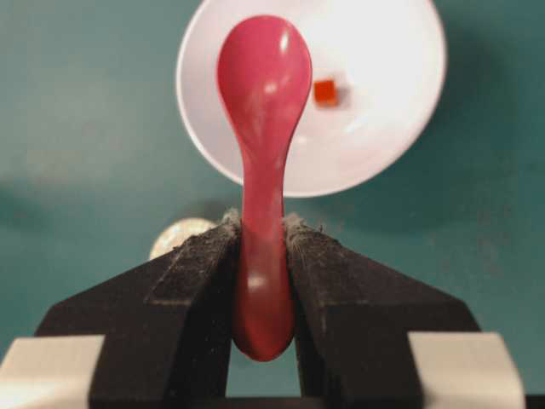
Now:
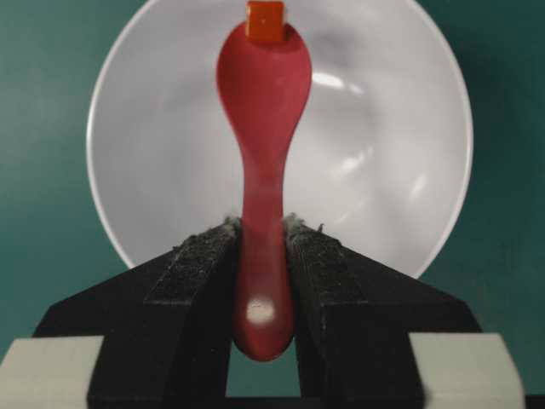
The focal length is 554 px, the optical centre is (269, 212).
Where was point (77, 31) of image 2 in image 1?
[165, 38]
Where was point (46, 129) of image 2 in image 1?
[142, 107]
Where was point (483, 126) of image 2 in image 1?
[466, 73]
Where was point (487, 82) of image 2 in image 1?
[466, 41]
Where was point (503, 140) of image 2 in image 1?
[482, 82]
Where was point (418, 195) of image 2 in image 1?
[409, 107]
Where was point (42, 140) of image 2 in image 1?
[138, 114]
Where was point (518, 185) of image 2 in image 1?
[498, 114]
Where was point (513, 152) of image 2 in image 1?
[491, 90]
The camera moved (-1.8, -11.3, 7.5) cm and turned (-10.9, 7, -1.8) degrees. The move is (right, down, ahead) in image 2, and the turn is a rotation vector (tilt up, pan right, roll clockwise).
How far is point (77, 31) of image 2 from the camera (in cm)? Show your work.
Same point in image 1: (165, 38)
Lens distortion: small
Without the rotation = (165, 38) rotated by (10.9, -7, 1.8) degrees = (88, -100)
Parallax in y = -100 - 31 = -131 px
Pixels from centre = -100 - 212 = -312 px
Depth = (focal length * move down - pixels from centre * move ahead) / parallax = (554 * (-11.3) - (-312) * 7.5) / (-131) = (-6260.2 - (-2340)) / (-131) = -3920.2 / (-131) = 29.9 cm
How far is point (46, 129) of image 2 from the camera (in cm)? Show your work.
Same point in image 1: (142, 107)
Lens distortion: small
Without the rotation = (142, 107) rotated by (10.9, -7, 1.8) degrees = (64, -20)
Parallax in y = -20 - 129 = -149 px
Pixels from centre = -20 - 212 = -232 px
Depth = (focal length * move down - pixels from centre * move ahead) / parallax = (554 * (-11.3) - (-232) * 7.5) / (-149) = (-6260.2 - (-1740)) / (-149) = -4520.2 / (-149) = 30.3 cm
